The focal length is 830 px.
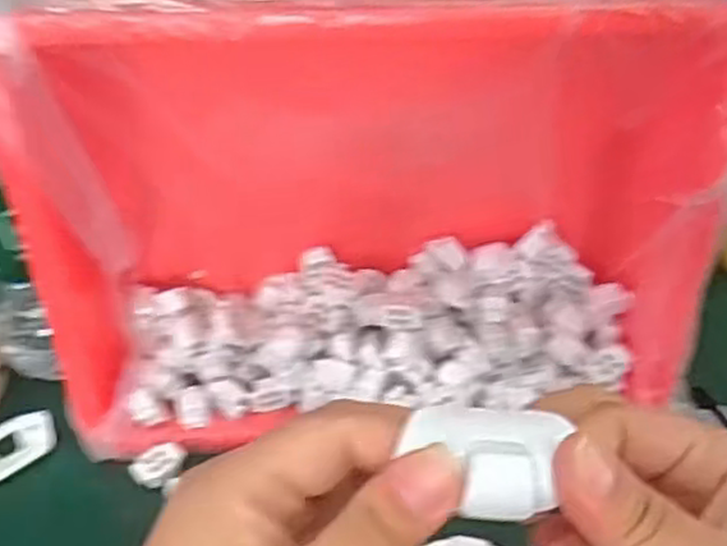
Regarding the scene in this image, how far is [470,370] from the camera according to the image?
19.36 inches

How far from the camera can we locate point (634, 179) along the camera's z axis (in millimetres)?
466

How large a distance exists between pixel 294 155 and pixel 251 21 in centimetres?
10.8

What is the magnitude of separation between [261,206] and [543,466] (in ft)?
1.031

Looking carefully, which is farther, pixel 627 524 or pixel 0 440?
pixel 0 440

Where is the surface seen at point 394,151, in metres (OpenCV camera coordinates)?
(0.017, -0.066, 0.455)

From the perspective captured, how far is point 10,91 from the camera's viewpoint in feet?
1.202

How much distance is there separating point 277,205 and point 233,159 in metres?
0.054

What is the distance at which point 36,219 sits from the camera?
406 mm

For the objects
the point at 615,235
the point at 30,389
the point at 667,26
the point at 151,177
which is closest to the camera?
the point at 667,26

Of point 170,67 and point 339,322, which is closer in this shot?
point 170,67

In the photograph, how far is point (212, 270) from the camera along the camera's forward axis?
1.734 ft

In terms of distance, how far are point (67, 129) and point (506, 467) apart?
0.273 metres

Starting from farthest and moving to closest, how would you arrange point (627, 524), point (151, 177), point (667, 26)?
point (151, 177) > point (667, 26) > point (627, 524)

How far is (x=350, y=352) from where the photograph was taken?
0.489 meters

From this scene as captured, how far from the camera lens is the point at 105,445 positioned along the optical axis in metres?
0.480

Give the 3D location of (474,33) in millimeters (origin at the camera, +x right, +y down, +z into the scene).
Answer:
(49, -104, 366)

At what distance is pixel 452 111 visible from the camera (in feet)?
1.373

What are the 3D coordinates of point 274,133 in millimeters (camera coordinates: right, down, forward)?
(-46, -72, 431)

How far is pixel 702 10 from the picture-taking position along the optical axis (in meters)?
0.345

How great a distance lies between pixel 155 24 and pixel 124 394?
224mm

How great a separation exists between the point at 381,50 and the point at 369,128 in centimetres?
6.5

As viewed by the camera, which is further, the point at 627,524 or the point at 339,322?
the point at 339,322
